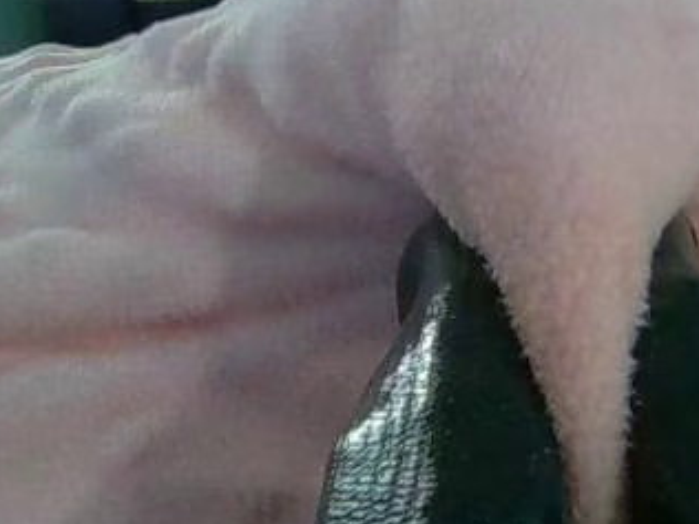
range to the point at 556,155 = 6.5 centimetres
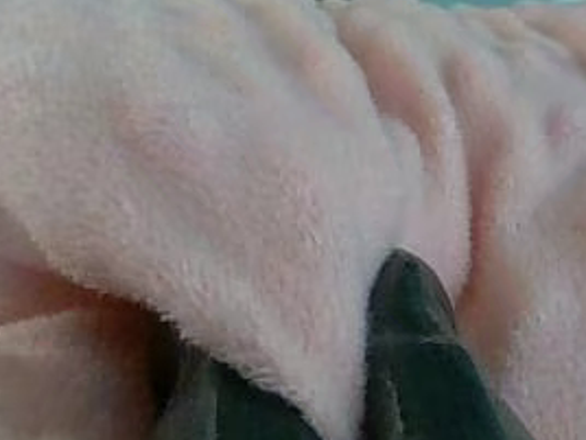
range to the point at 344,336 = 7.3 centimetres
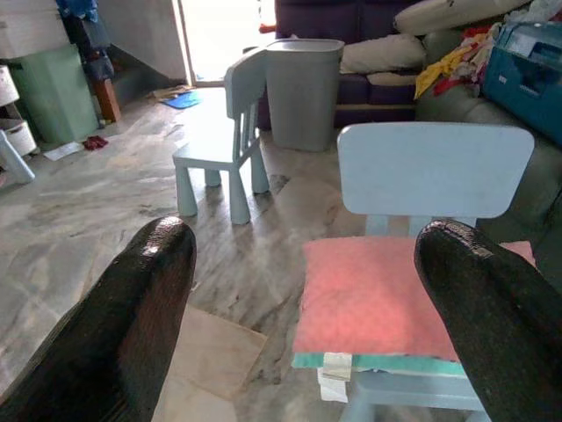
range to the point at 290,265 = 129.7 centimetres
